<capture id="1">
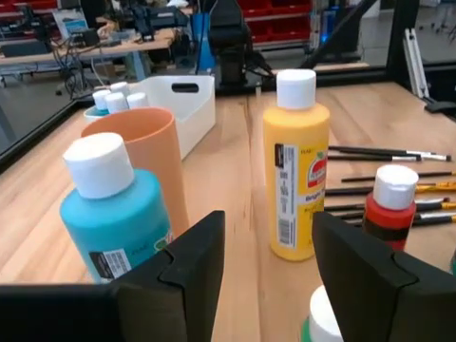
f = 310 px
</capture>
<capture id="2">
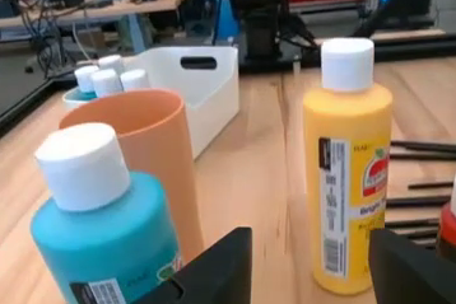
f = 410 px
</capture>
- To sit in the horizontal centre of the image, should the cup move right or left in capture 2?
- Right.
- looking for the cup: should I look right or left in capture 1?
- Left.
